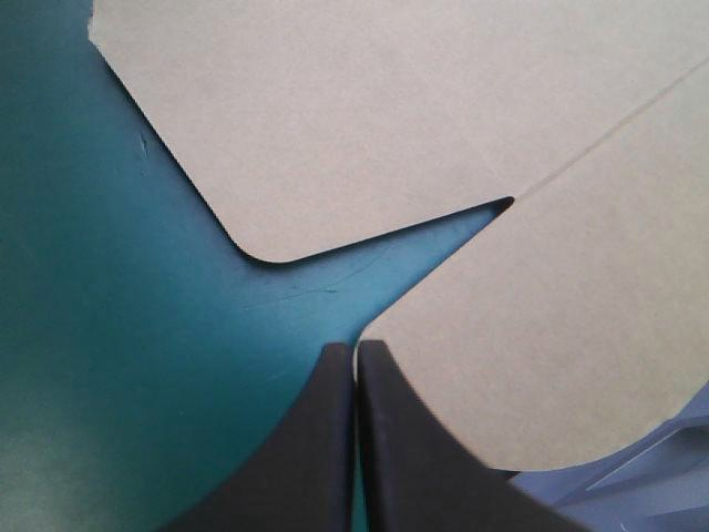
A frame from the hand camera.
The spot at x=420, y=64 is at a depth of 22.7 cm.
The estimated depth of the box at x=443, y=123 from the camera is 22.2 cm.
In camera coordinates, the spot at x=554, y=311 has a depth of 20.1 cm.
